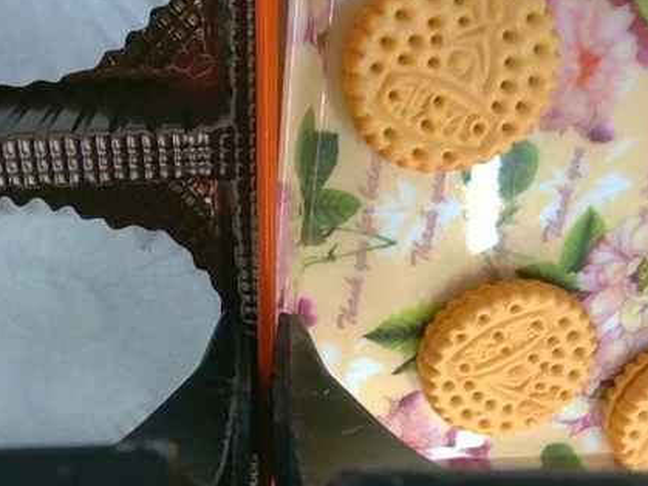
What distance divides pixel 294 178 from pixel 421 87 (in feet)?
0.120

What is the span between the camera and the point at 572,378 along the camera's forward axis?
0.628 feet

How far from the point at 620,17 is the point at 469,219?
5.9cm

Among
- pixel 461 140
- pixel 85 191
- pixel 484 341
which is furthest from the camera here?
pixel 484 341

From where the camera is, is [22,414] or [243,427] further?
[22,414]

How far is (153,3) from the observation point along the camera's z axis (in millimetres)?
121

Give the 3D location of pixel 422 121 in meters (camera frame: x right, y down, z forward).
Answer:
(0.022, -0.028, 0.154)

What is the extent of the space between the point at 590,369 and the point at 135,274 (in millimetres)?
127

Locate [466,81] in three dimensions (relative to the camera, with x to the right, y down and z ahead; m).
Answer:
(0.031, -0.036, 0.150)

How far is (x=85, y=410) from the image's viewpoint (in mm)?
154

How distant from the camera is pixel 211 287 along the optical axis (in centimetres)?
14.1

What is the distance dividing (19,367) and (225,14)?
9.2 centimetres

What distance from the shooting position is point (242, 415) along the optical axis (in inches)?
3.52

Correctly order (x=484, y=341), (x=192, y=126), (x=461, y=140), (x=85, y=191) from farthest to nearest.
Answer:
1. (x=484, y=341)
2. (x=461, y=140)
3. (x=85, y=191)
4. (x=192, y=126)

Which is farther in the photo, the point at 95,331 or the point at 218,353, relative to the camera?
the point at 95,331

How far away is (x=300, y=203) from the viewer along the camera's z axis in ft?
0.544

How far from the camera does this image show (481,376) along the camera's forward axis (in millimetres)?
186

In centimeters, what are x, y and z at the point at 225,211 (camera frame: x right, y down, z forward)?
(-2.1, -0.7, 13.8)

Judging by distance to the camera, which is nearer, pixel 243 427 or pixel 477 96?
pixel 243 427

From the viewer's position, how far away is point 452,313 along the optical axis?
180 millimetres

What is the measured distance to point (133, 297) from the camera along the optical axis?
14.2 cm

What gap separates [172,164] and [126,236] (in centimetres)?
3.3

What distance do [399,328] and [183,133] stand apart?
0.099 meters
